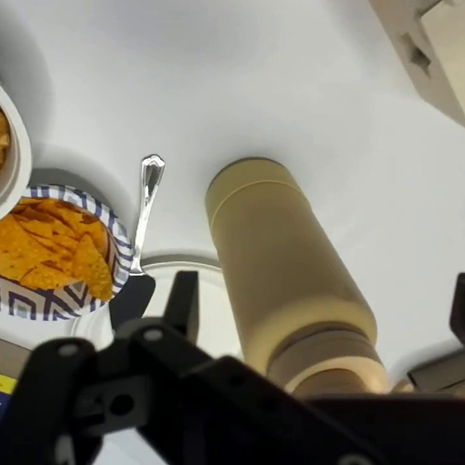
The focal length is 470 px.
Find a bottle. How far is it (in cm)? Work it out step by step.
Pixel: (291, 265)
Edge pixels: (229, 297), (345, 267)
Size in pixels = √((345 - 229)² + (297 - 267)²) = 120 px
True size ≈ 8.5 cm
Depth = focal length · true size / size in pixels = 470 · 8.5 / 120 = 33.3 cm
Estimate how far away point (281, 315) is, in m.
0.289
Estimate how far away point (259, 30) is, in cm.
38.1
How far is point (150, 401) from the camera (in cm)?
11.6
